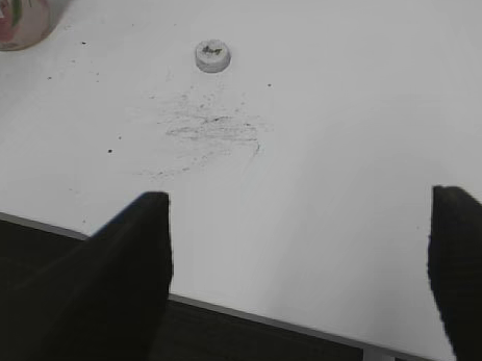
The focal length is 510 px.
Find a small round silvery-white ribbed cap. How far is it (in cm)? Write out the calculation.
Location: (213, 54)
Endpoints: (196, 56), (230, 56)
Span in the image = 230 - 196 = 34 px
Actual span ≈ 2.9 cm
Depth = focal length · actual span / span in the image = 510 · 2.9 / 34 = 43.5 cm
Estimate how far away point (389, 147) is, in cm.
41.9
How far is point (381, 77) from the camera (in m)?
0.462
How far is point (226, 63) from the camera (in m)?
0.450
